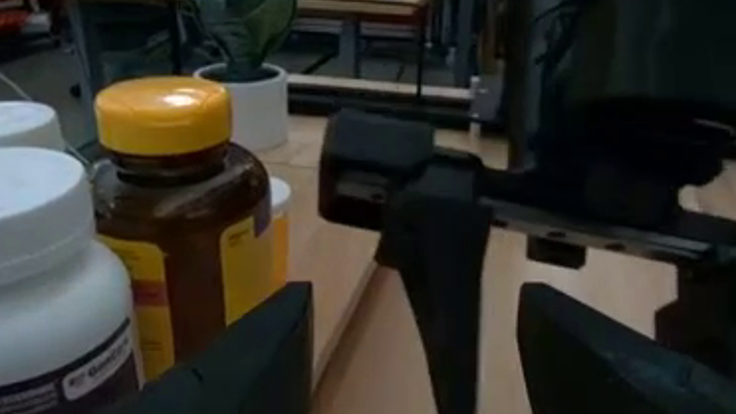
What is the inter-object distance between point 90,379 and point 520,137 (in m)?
0.148

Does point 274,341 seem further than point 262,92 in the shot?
No

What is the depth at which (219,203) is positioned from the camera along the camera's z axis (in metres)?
0.223

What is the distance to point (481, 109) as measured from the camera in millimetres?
766

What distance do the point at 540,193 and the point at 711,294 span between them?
0.218 ft

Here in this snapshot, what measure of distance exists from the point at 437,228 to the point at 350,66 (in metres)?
2.987

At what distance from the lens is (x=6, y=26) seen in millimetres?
4406

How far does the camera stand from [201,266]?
0.222 metres

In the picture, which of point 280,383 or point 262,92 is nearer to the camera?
point 280,383

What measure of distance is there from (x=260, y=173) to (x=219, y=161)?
0.019m

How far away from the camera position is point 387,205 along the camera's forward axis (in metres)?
0.195

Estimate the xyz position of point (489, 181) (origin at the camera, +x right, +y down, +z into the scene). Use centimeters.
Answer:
(3.7, -0.8, 19.7)

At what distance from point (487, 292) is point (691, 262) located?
24.6 cm

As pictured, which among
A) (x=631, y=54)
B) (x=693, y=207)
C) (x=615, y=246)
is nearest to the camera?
(x=631, y=54)

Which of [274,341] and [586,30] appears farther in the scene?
[586,30]

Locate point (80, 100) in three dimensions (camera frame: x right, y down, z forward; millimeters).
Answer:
(-1630, -607, 3627)

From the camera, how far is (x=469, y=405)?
184 millimetres

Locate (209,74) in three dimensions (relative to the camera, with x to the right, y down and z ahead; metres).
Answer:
(-0.171, -0.143, 0.693)

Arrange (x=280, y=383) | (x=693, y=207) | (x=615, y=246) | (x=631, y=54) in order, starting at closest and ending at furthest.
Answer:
(x=280, y=383)
(x=631, y=54)
(x=615, y=246)
(x=693, y=207)

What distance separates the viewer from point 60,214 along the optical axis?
0.534 feet

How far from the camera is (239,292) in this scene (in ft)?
0.774

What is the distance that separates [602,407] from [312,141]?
0.643 metres

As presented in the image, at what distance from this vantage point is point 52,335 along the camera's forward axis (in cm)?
16.4
